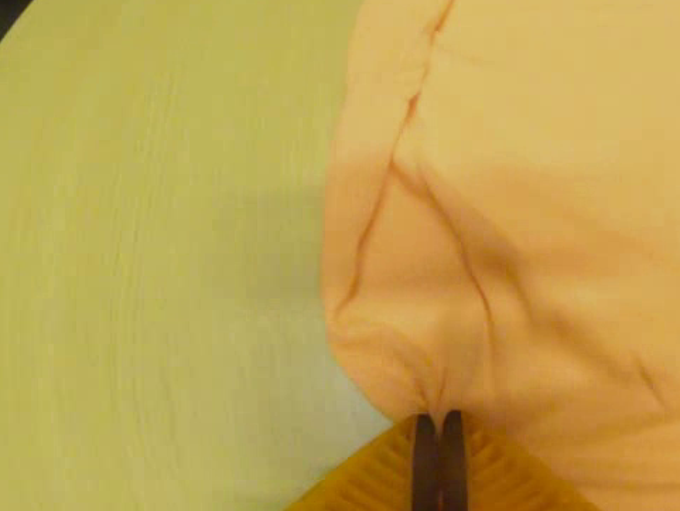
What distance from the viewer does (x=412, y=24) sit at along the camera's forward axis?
0.20 m

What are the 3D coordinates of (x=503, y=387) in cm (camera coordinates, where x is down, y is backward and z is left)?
(4.9, -13.4, -5.1)

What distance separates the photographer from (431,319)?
149 millimetres

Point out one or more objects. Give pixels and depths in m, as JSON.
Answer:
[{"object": "light wooden table", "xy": [126, 234], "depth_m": 0.196}, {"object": "orange shirt", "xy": [621, 193], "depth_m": 0.145}]

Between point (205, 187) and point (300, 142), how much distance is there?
0.05 metres

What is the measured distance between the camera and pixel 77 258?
0.653ft

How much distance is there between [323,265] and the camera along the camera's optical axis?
0.16 meters

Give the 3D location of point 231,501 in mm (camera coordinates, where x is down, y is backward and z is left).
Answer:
(102, -141, 45)

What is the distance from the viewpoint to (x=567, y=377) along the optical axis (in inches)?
5.03

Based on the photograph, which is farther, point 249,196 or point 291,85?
point 291,85

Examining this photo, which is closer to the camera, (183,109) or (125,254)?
(125,254)

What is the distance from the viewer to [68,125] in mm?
246

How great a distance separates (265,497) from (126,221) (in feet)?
0.48

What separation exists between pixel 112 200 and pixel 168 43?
0.13 meters

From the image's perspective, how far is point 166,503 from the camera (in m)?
0.14

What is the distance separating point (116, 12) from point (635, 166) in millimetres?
408

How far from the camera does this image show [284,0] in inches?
9.70

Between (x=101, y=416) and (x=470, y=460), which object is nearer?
(x=470, y=460)
